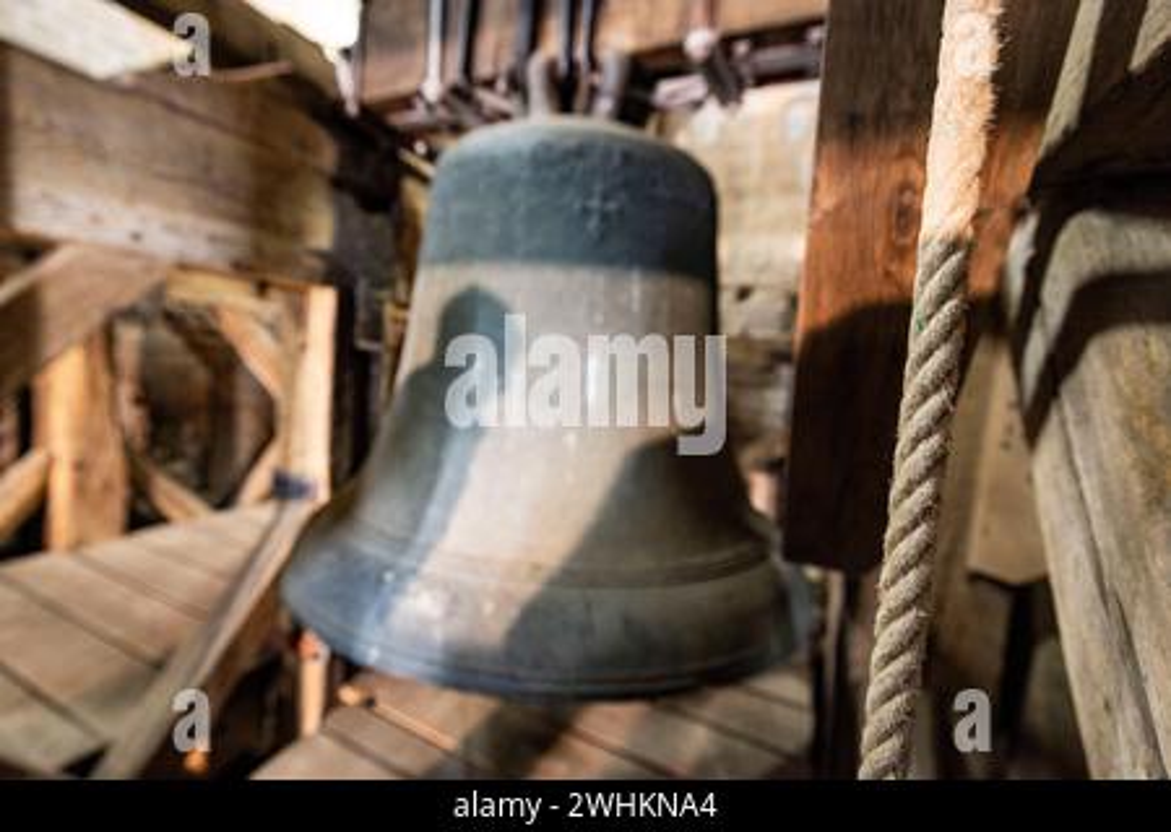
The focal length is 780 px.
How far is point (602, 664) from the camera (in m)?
1.255
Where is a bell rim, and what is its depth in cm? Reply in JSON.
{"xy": [547, 682], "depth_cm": 124.6}
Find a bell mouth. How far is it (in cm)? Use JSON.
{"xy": [542, 625], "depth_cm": 128.7}
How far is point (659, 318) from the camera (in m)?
1.514
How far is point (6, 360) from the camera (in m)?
1.917
